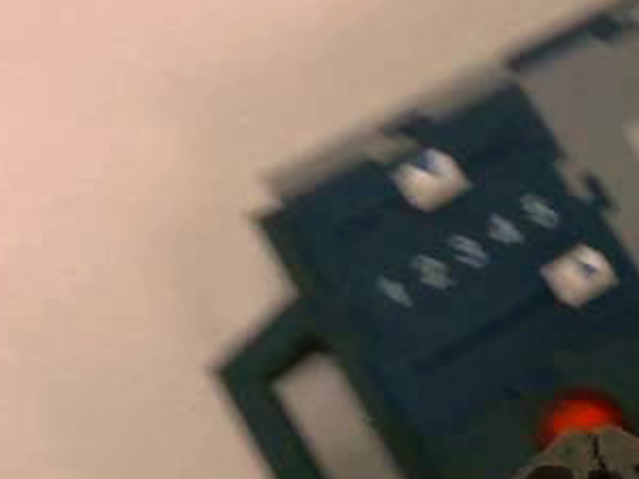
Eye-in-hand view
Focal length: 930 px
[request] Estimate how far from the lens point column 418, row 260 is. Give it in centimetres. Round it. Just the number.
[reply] 33
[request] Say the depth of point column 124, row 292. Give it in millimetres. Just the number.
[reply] 425
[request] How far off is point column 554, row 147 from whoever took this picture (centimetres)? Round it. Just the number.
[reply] 33
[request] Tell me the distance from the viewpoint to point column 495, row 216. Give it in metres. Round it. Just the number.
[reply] 0.33
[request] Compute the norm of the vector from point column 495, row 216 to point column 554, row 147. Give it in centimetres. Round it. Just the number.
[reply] 3
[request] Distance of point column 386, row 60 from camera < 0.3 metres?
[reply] no
